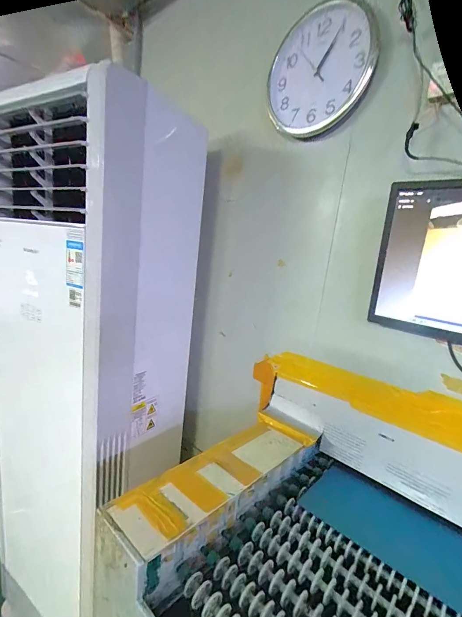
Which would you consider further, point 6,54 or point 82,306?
point 6,54

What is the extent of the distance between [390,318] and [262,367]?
1.345 ft

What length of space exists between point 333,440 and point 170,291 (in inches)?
29.91

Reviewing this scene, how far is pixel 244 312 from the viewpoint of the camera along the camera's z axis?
1.103m

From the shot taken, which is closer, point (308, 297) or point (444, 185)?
point (444, 185)

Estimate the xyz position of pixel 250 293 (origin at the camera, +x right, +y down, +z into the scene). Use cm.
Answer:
(6.9, -4.8, 109.8)

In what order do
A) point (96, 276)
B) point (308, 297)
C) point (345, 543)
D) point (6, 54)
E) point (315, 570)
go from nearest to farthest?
point (315, 570)
point (345, 543)
point (96, 276)
point (308, 297)
point (6, 54)

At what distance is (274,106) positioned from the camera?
91.9 cm

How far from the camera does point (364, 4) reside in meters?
0.730

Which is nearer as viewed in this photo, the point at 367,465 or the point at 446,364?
the point at 446,364

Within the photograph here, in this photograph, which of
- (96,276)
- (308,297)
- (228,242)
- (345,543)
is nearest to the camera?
(345,543)

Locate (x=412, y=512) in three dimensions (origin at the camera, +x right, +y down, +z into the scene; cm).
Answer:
(44.1, 49.6, 73.8)

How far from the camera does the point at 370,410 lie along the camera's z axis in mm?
802

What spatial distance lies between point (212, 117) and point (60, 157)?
0.477 metres

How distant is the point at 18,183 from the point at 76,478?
4.512 ft

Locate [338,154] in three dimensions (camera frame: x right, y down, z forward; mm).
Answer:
(285, -406, 852)

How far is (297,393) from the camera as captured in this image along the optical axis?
3.053ft

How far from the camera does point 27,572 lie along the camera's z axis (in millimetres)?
1317

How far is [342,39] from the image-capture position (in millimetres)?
775

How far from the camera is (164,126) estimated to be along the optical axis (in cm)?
97.3

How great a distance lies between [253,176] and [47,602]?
1.854 metres

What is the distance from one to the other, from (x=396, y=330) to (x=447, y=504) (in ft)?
1.326

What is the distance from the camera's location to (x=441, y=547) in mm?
670
